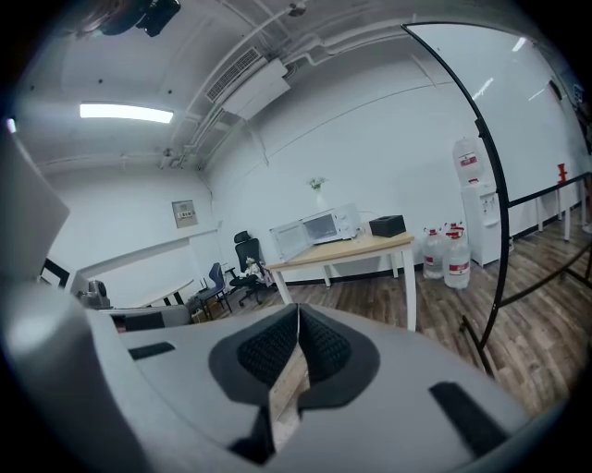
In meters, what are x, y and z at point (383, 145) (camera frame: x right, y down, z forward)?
(0.997, -1.069, 1.319)

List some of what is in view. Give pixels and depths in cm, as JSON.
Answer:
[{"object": "microwave", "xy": [320, 225], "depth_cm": 118.9}]

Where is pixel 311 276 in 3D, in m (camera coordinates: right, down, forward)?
(0.205, 0.642, 2.160)

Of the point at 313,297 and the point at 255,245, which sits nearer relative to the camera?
the point at 313,297

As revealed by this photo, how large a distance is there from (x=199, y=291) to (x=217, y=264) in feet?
2.89

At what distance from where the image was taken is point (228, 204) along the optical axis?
273.5 centimetres

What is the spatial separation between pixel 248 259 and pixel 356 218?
73.98 inches

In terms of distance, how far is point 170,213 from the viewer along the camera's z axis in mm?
2173

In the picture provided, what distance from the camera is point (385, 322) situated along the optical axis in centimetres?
96.9

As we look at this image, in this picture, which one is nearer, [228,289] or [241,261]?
[241,261]

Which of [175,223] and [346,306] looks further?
[175,223]

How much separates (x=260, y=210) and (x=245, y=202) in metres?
0.40

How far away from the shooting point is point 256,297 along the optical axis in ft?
7.01

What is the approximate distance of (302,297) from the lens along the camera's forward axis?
1886 millimetres

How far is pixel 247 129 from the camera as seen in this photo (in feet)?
6.99

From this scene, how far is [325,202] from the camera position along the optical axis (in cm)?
116.8

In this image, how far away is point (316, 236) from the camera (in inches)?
48.42

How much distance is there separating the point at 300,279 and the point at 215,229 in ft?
7.42
